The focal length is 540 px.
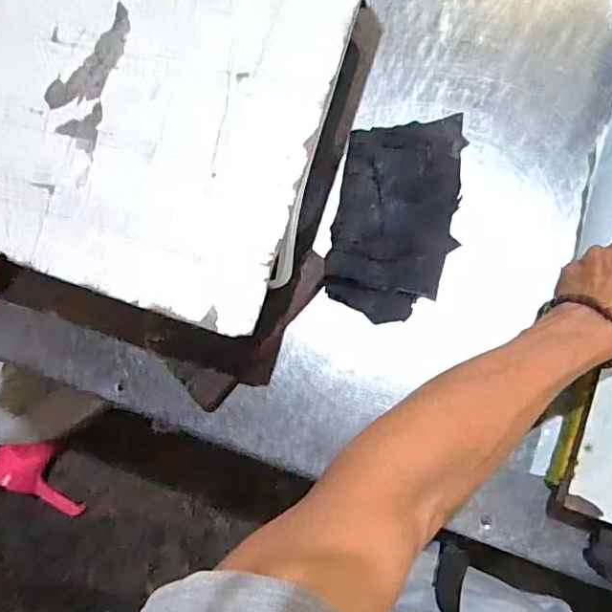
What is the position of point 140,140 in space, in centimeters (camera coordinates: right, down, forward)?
(-15.0, -15.0, 50.0)

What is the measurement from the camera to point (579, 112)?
563 millimetres

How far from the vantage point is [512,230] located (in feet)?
1.794

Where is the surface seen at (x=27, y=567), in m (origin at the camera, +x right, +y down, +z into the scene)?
(-0.813, 0.767, 1.562)

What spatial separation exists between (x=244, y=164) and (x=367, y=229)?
5.96 inches

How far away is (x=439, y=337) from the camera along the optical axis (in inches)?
21.35

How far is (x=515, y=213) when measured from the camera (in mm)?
553

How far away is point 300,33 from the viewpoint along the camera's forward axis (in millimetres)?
483

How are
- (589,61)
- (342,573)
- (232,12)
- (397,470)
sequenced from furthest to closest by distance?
(589,61) → (232,12) → (397,470) → (342,573)

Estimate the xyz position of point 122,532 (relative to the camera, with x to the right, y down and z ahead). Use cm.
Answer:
(-52.1, 64.8, 152.6)

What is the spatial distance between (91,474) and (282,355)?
1131mm

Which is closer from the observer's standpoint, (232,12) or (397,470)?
(397,470)

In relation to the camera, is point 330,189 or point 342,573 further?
point 330,189

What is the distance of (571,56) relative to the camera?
0.576 meters

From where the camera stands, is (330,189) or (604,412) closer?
(604,412)

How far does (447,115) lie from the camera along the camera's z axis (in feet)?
1.930

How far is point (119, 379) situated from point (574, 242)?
1.635 ft

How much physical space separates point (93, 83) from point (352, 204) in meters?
0.273

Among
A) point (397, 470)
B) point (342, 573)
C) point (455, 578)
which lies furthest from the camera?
point (455, 578)

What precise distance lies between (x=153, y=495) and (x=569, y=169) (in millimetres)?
1389

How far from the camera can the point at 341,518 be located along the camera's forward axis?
0.264 meters

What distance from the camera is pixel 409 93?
599 millimetres

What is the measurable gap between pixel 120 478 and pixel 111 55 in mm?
1257
